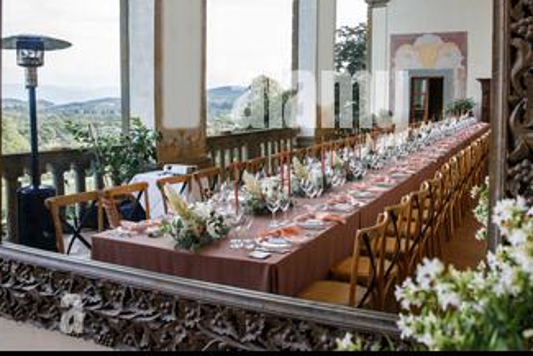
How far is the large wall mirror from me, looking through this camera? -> 1.81m
